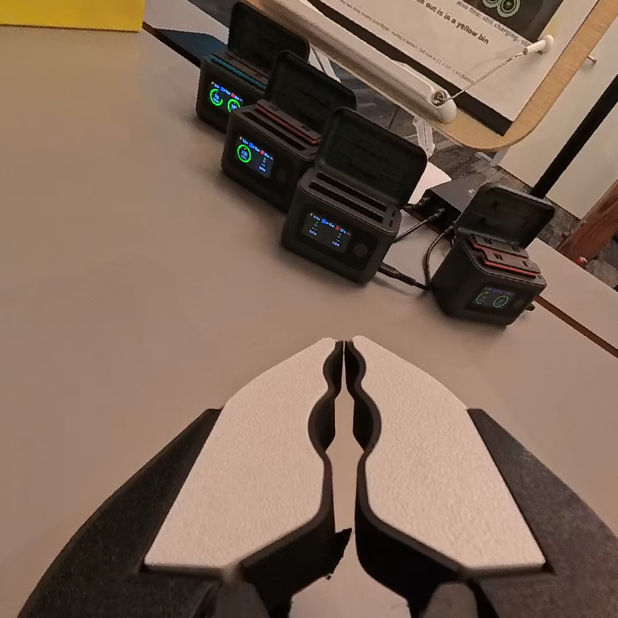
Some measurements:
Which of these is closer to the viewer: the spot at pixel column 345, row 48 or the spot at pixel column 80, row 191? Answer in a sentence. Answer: For the spot at pixel column 345, row 48 versus the spot at pixel column 80, row 191, closer to the camera is the spot at pixel column 80, row 191.
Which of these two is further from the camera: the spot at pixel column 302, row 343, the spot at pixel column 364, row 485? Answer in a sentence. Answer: Of the spot at pixel column 302, row 343 and the spot at pixel column 364, row 485, the more distant from the viewpoint is the spot at pixel column 302, row 343.
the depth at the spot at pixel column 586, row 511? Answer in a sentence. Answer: Relative to the camera, the spot at pixel column 586, row 511 sits at a depth of 0.063 m.
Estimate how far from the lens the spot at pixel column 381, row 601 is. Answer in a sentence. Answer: The camera's distance to the spot at pixel column 381, row 601 comes out to 0.155 m.
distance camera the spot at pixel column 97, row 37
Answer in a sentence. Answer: The camera sees the spot at pixel column 97, row 37 at a depth of 0.487 m.
